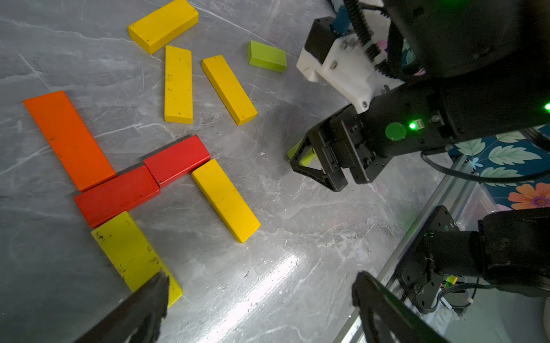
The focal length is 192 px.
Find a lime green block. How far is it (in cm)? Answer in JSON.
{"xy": [267, 56], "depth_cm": 29.6}
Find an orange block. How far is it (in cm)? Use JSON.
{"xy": [70, 140], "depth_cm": 17.2}
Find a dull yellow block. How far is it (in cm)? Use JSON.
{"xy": [130, 255], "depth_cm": 16.7}
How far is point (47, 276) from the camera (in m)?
0.154
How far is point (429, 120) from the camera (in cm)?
13.4
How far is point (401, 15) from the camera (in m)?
0.100
